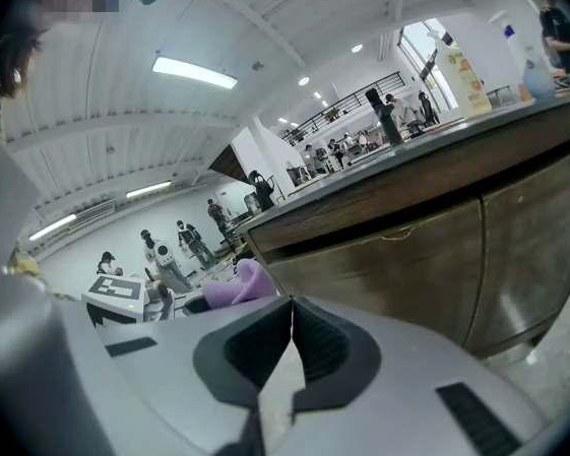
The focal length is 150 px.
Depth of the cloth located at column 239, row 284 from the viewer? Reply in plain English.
The distance between the lens and the cloth located at column 239, row 284 is 0.197 m.
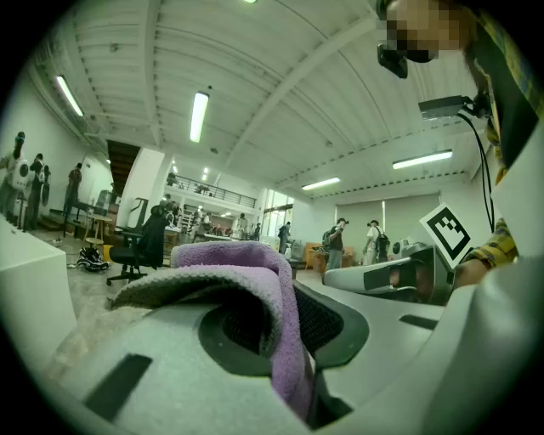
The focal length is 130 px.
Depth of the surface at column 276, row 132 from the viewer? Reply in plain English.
The distance between the lens and the surface at column 276, row 132 is 2.250 m.
